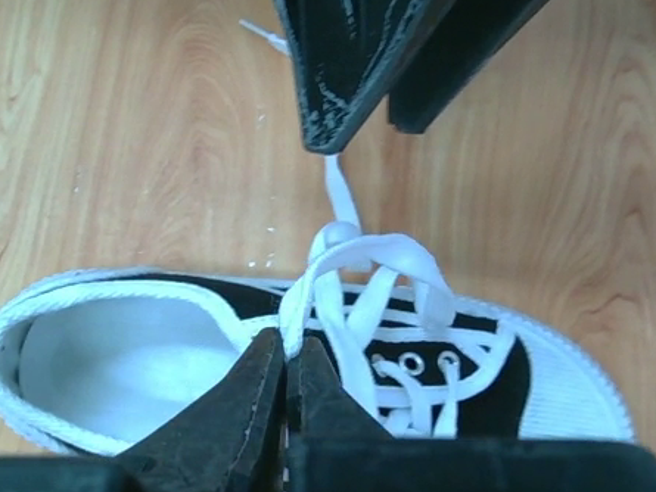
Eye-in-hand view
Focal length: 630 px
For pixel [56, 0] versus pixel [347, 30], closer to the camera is pixel [347, 30].
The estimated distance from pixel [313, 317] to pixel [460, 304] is 71 mm.
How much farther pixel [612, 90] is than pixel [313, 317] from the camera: 102 mm.
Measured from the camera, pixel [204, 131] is 297 mm away.
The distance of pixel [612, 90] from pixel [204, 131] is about 195 mm.
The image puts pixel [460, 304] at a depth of 248 mm.
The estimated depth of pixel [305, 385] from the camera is 109 mm.
